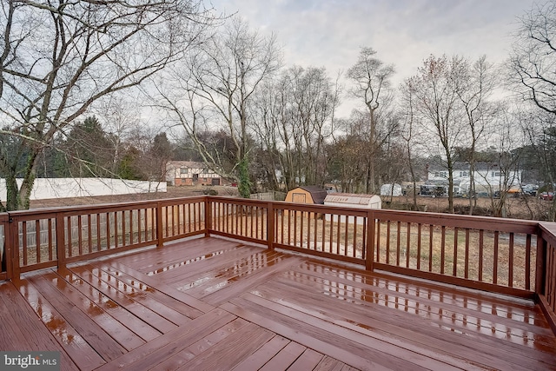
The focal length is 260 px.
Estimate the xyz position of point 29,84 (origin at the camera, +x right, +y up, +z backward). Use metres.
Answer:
(-4.34, 1.76, -4.61)

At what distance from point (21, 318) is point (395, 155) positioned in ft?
53.8

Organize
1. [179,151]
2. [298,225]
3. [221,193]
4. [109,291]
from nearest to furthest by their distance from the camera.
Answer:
[109,291] < [298,225] < [179,151] < [221,193]

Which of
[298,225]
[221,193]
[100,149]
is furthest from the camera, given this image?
[221,193]

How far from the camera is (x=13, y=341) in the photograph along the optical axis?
6.04 feet

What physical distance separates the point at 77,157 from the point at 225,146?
33.8ft

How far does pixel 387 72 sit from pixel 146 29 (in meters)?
13.5

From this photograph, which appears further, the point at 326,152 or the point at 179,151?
the point at 326,152

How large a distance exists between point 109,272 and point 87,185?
4200mm

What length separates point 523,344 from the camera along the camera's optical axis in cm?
185

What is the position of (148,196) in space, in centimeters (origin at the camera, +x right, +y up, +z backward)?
(-600, -52, -1224)

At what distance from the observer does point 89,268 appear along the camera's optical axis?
131 inches

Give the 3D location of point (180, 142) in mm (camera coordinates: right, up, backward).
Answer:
(-4982, 2170, -13500)

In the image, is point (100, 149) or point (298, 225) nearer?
point (100, 149)

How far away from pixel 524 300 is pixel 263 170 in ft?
55.7

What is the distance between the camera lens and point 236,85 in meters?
13.0

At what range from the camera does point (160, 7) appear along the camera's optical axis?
3.47 metres

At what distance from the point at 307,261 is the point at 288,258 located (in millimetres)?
287

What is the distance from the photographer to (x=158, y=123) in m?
12.1

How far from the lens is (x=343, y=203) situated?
12633mm

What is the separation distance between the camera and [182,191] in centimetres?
1623

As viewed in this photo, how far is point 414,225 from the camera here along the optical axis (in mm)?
13195
